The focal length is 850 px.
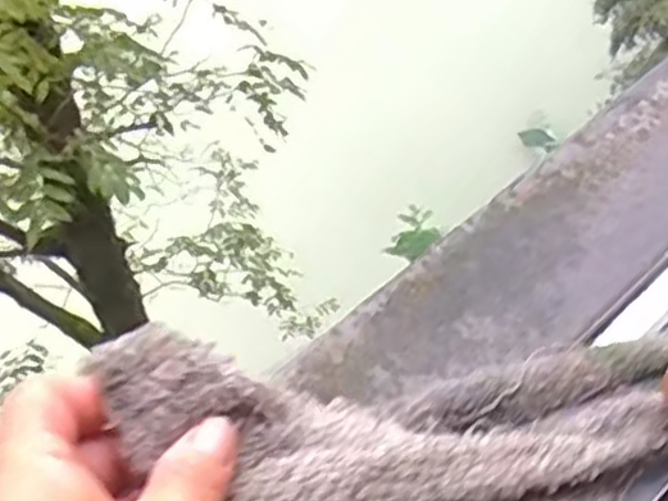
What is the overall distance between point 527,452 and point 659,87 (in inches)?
11.59

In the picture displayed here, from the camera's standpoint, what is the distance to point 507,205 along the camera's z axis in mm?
451

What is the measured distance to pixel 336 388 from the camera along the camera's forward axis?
387 mm

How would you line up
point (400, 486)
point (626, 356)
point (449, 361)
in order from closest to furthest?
point (400, 486) < point (626, 356) < point (449, 361)

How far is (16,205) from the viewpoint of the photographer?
2569 millimetres

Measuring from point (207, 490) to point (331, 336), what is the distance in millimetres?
172

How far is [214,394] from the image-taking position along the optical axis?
0.850ft

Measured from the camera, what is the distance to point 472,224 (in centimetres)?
44.2

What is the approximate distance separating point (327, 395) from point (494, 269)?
106 mm

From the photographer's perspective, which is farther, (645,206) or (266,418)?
(645,206)

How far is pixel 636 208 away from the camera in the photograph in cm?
44.5

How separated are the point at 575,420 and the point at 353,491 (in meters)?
0.106

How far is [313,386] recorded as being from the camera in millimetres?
388

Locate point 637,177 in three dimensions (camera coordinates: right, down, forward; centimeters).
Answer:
(16.3, -3.9, 45.4)

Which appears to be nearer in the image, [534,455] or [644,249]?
[534,455]

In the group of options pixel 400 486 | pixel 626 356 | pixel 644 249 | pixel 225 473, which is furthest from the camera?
pixel 644 249

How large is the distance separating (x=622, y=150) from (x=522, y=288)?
114 mm

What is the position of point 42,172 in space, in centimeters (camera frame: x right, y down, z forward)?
(-84.1, -22.2, 256.1)

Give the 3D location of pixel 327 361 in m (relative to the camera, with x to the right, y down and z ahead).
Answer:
(-0.003, 0.052, 0.396)

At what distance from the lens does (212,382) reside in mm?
258

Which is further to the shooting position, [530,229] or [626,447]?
[530,229]

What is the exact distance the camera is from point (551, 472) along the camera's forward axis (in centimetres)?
29.1

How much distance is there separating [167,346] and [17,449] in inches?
2.13
